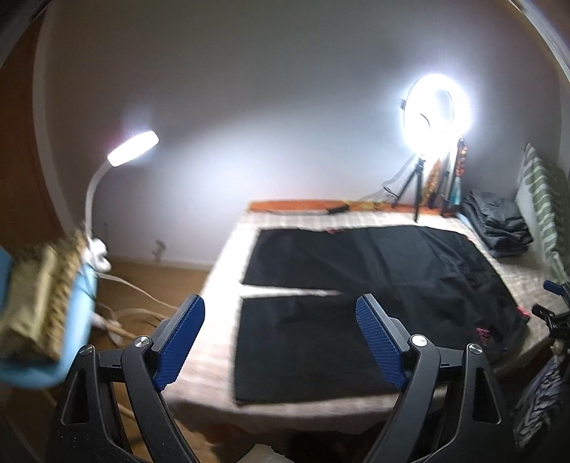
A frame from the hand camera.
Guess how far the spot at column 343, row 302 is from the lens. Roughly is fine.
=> I'd say 14 inches.
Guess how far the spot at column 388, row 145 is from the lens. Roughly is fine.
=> I'd say 22 inches.
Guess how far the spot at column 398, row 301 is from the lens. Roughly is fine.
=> I'd say 12 inches.
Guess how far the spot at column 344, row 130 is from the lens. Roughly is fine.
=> I'd say 22 inches.
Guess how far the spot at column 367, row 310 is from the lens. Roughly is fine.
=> I'd say 4 inches.
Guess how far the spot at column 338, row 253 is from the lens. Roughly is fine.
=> I'd say 19 inches.
